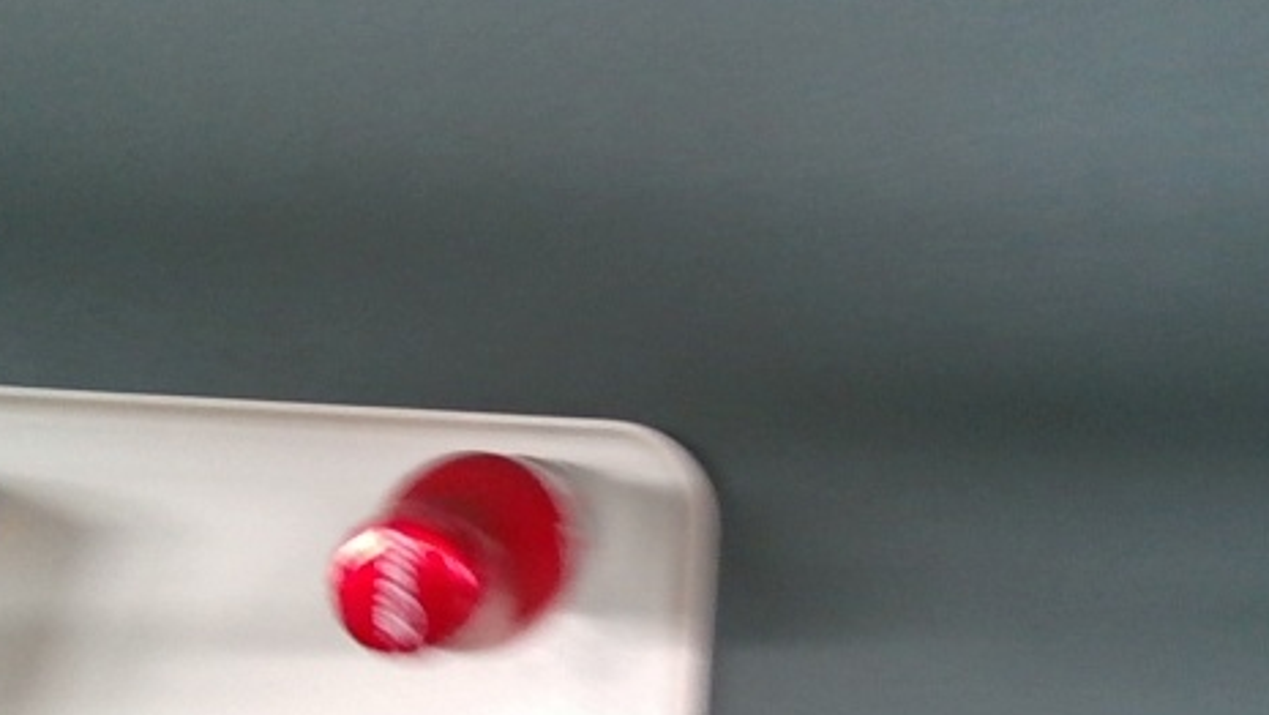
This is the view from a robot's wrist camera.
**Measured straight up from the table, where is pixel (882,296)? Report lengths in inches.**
It's 0.0 inches up.

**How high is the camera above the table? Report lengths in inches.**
It's 15.0 inches up.

